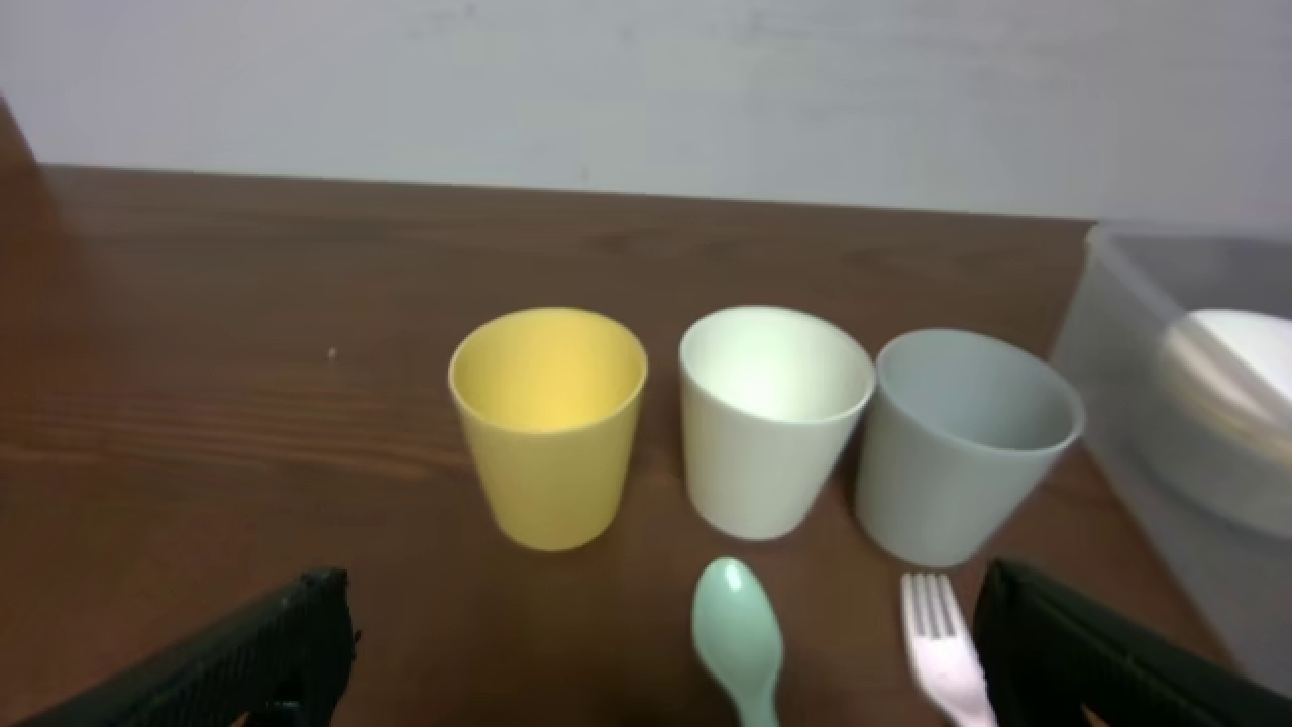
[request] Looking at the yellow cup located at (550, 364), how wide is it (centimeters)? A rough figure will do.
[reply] 7 centimeters.
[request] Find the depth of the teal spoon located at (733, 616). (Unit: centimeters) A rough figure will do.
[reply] 25 centimeters.
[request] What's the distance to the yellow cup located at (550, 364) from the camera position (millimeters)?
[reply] 294 millimeters.
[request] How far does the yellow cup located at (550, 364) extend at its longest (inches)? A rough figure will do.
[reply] 4 inches.
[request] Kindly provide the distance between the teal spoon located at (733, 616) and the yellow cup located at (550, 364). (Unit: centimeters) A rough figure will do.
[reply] 13 centimeters.
